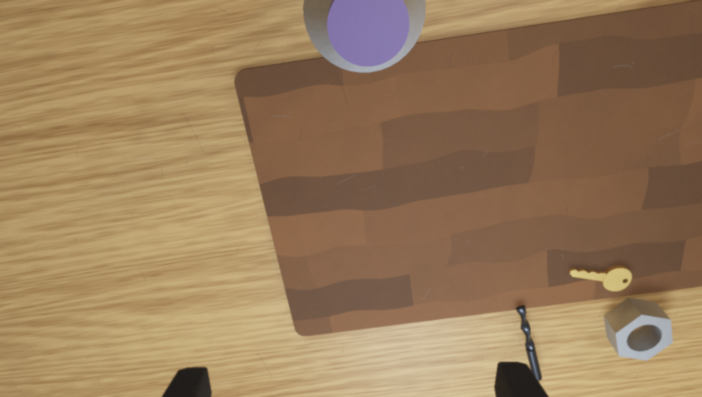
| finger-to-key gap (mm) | 320 |
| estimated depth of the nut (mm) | 408 |
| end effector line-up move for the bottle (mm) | right 5, then up 54 |
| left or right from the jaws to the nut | right |
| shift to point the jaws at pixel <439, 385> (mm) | right 72, then down 242 |
